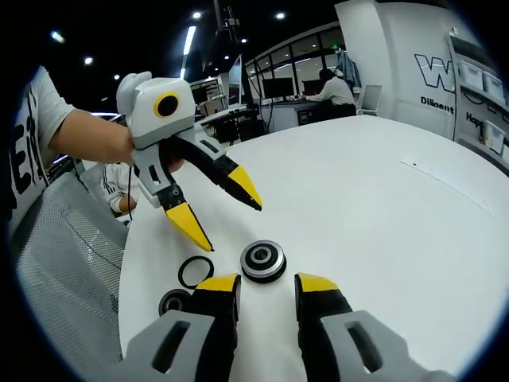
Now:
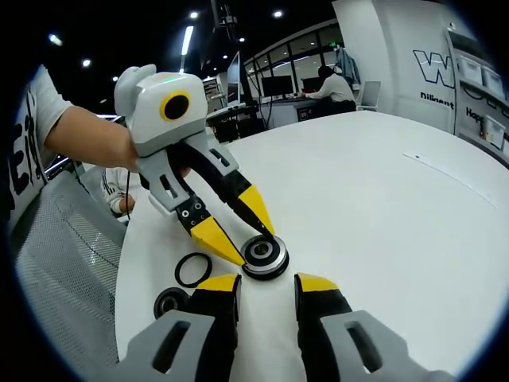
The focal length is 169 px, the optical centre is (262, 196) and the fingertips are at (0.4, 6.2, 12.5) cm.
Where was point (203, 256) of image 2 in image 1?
[205, 259]
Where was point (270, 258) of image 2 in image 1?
[268, 262]
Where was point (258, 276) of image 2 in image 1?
[258, 279]
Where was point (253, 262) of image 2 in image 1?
[253, 266]
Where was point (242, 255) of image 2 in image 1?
[243, 260]
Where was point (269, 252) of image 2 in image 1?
[268, 257]
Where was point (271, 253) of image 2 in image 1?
[270, 258]
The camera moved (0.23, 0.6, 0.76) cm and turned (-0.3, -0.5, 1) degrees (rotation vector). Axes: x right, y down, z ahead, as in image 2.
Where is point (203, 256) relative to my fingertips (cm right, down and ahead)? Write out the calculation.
Match in image 1: (205, 259)
Lens distortion: small
Without the rotation = (205, 259) rotated by (0.3, 0.5, -1) degrees = (208, 259)
Parallax in x = 208 - 203 = 5 px, too small to triangulate
Depth by eye ≈ 16.8 cm
Right of the camera ≈ -6.3 cm
Down from the camera ≈ 6.5 cm
Offset = (right, down, depth) - fingertips = (-6.3, 6.5, 16.8) - (0.4, 6.2, 12.5) = (-6.7, 0.3, 4.3) cm
Between the fingers? no
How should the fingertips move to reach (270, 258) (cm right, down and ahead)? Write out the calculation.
Match in image 1: (268, 262)
Lens distortion: small
Without the rotation = (268, 262) rotated by (0.3, 0.5, -1) degrees = (271, 261)
Parallax in y = 261 - 258 = 3 px, too small to triangulate
Depth by eye ≈ 13.1 cm
Right of the camera ≈ 0.6 cm
Down from the camera ≈ 5.0 cm
Offset = (right, down, depth) - fingertips = (0.6, 5.0, 13.1) - (0.4, 6.2, 12.5) = (0.2, -1.2, 0.6) cm
Between the fingers? maybe
